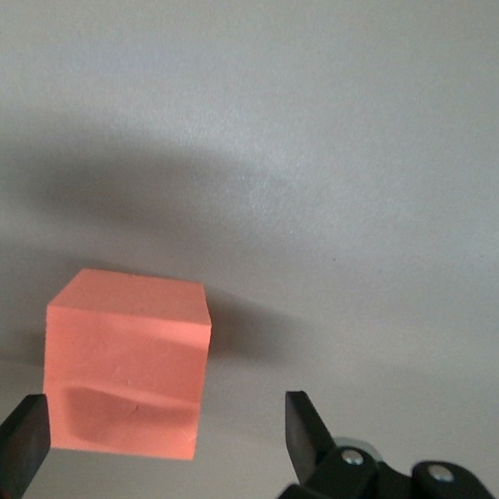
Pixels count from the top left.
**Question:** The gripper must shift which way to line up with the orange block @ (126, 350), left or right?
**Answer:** left

